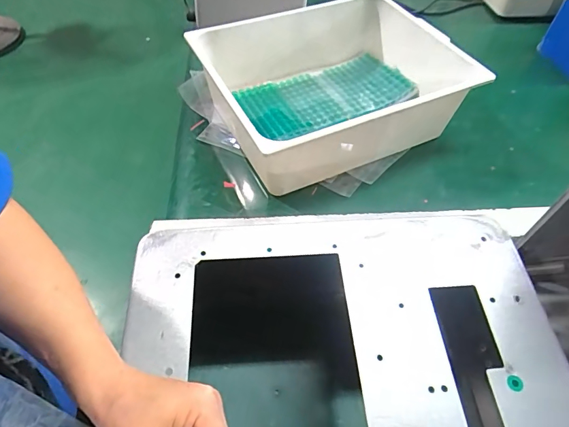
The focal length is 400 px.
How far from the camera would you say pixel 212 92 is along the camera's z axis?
0.649 m

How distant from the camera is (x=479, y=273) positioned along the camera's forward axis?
35.4cm

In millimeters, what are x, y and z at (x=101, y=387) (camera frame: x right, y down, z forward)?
(-110, 104, 241)

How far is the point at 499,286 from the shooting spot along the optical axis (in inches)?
13.69

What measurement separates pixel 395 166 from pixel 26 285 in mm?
486

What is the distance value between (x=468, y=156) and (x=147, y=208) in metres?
1.441

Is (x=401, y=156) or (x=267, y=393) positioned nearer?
(x=267, y=393)

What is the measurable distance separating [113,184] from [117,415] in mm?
1734

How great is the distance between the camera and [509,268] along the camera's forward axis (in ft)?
1.171

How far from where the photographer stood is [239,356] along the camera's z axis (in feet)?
1.427

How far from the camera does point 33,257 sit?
0.943 ft

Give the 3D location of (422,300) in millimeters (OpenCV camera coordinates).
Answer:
(117, 74, 339)

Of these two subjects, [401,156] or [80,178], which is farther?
[80,178]

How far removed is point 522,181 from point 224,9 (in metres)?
0.788

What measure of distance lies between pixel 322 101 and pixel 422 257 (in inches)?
14.84

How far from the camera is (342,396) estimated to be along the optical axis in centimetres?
42.0

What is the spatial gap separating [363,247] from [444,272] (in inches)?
2.89

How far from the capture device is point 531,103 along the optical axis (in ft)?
2.488

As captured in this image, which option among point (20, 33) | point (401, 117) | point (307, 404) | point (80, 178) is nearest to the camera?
point (307, 404)

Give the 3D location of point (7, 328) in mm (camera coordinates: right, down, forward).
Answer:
(-192, 79, 277)

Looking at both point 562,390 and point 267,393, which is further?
point 267,393

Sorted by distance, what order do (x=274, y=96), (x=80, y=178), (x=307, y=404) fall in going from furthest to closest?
1. (x=80, y=178)
2. (x=274, y=96)
3. (x=307, y=404)

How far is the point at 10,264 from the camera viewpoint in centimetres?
27.4
